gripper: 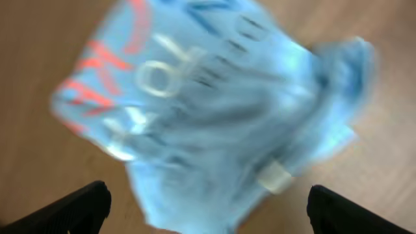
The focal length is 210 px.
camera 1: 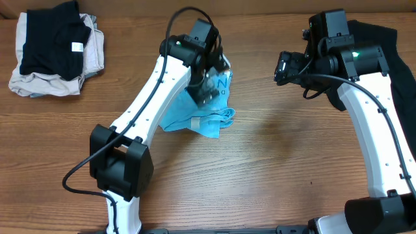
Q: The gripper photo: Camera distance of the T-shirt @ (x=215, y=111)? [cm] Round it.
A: 21 cm
